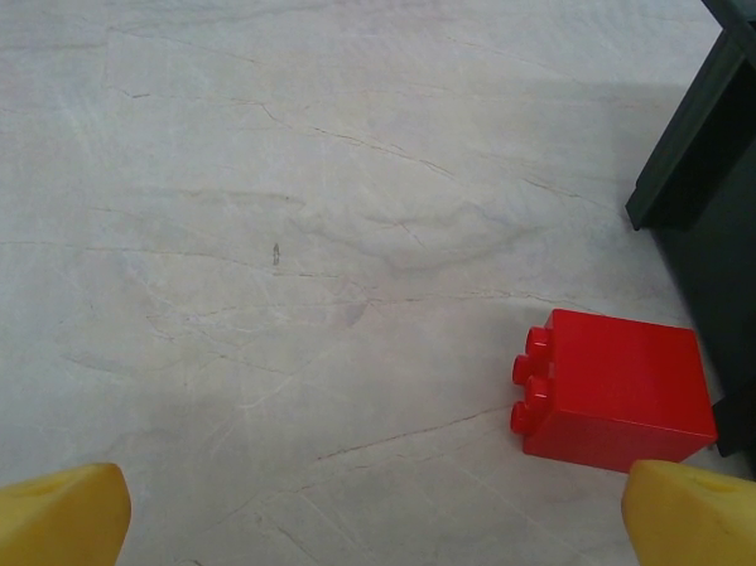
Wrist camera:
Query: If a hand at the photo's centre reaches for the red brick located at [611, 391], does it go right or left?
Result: Right.
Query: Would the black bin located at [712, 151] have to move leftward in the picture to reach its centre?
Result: Yes.
